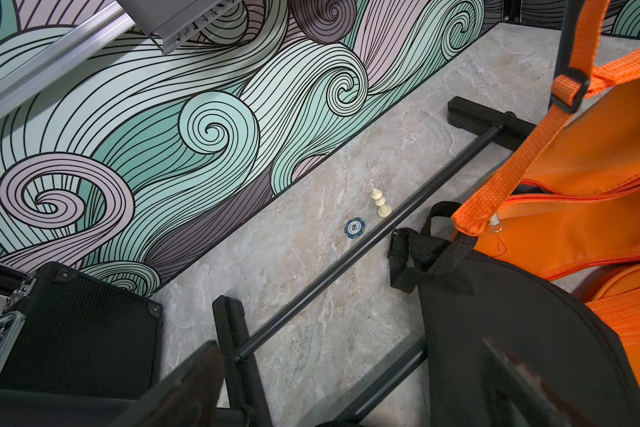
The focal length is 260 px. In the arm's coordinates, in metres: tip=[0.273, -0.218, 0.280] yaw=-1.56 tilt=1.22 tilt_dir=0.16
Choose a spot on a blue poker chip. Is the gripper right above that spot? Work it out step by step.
Blue poker chip: pixel (354, 228)
Where the gripper would land: (438, 406)
Offset right in the picture ≈ -0.101 m
Offset up in the picture ≈ 0.254 m
Picture right, in the arm's axes = (cos(yaw), sin(yaw)) = (cos(-1.56), sin(-1.56)) = (0.011, -1.000)
Picture up, in the arm's axes = (-sin(yaw), cos(yaw)) = (1.000, 0.011)
Move = offset right × picture right + offset up × picture up = -0.101 × (0.011, -1.000) + 0.254 × (1.000, 0.011) = (0.253, 0.104) m
Target = tip + move = (0.273, -0.218) + (0.253, 0.104) = (0.526, -0.114) m
Length of the move = √(0.253² + 0.104²) = 0.274 m
Lined up (within 0.02 m)? 0.274 ≥ 0.02, so no
